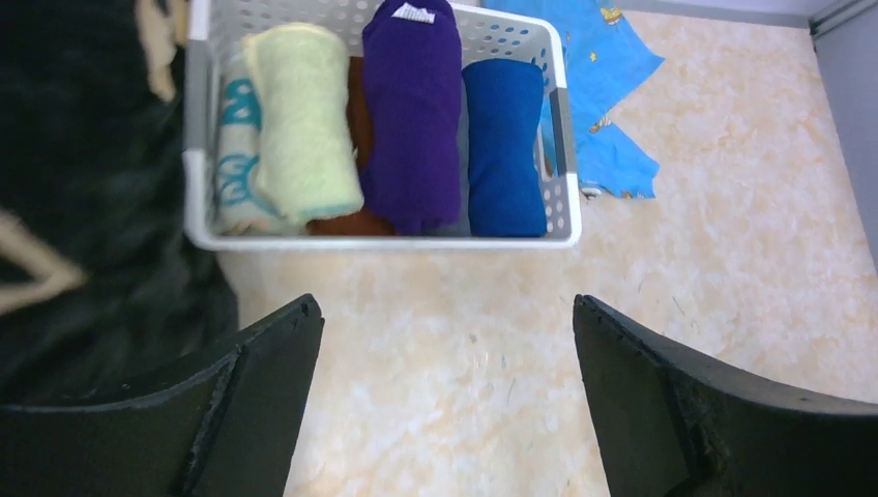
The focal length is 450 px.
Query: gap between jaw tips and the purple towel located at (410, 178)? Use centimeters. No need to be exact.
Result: 18 cm
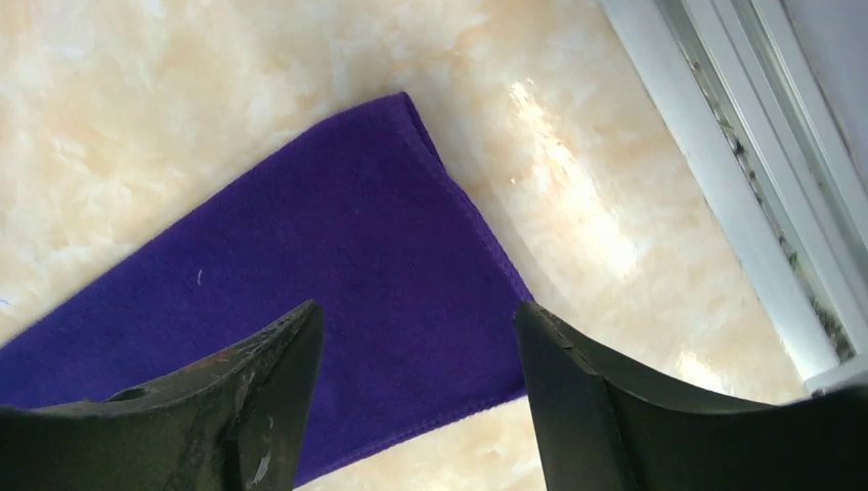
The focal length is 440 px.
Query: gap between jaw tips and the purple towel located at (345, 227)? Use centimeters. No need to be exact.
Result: 7 cm
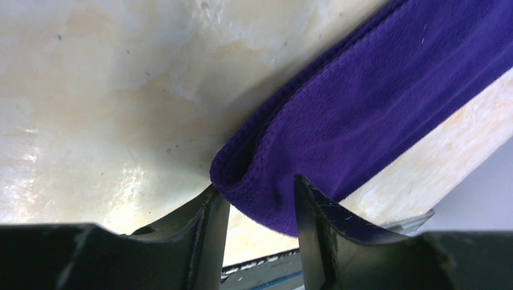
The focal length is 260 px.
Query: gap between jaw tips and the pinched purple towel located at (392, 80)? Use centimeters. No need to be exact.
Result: 10 cm
